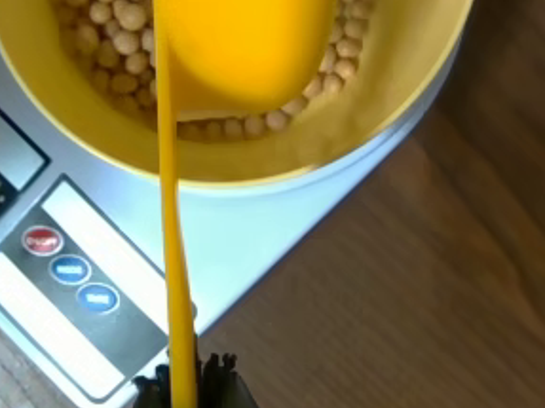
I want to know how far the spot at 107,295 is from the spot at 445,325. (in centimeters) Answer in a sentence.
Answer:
The distance separating the spot at 107,295 and the spot at 445,325 is roughly 12.4 centimetres.
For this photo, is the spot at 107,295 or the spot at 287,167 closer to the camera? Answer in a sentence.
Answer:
From the camera's viewpoint, the closer of the spot at 107,295 and the spot at 287,167 is the spot at 287,167.
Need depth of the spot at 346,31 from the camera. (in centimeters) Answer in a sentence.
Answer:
The distance between the lens and the spot at 346,31 is 18.2 centimetres.
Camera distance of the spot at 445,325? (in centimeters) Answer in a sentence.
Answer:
The camera is separated from the spot at 445,325 by 23.8 centimetres.
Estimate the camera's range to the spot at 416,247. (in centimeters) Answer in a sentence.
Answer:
Seen from the camera, the spot at 416,247 lies at a depth of 23.6 centimetres.
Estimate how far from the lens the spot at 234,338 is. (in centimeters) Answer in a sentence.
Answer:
The spot at 234,338 has a depth from the camera of 23.5 centimetres.
